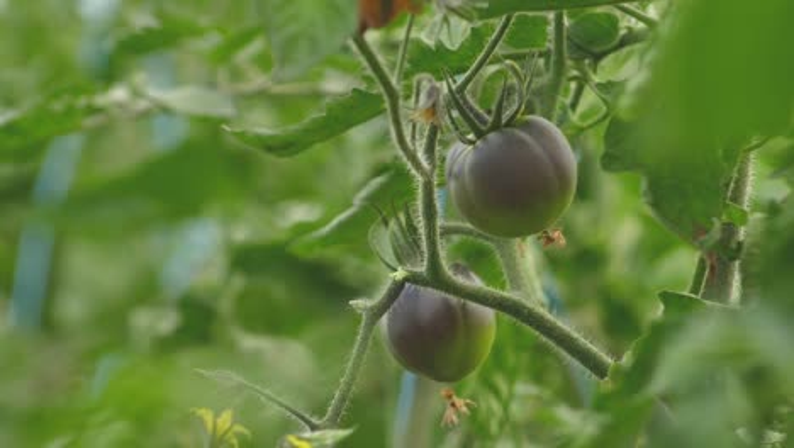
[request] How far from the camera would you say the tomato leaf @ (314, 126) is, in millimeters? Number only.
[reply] 851
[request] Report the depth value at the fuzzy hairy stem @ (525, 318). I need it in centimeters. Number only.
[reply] 78.1
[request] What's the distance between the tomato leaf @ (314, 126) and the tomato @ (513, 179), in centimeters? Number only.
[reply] 11.3
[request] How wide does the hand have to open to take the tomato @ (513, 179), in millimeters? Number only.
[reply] 50
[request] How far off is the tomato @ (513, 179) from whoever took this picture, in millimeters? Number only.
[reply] 774
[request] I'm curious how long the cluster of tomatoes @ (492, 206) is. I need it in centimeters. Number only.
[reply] 10.8
